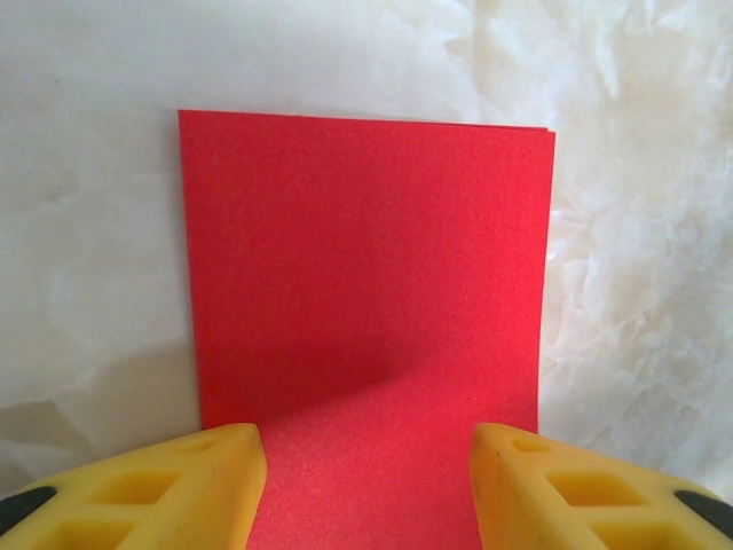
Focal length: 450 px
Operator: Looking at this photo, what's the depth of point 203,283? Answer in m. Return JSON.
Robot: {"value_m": 0.081}
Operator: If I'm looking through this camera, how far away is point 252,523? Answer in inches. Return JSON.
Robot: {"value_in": 3.7}
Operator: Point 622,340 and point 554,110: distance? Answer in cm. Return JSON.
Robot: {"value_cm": 8.6}
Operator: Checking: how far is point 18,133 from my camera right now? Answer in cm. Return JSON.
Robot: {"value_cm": 6.4}
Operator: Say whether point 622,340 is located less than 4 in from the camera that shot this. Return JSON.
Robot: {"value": false}
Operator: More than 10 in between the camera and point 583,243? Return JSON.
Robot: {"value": false}
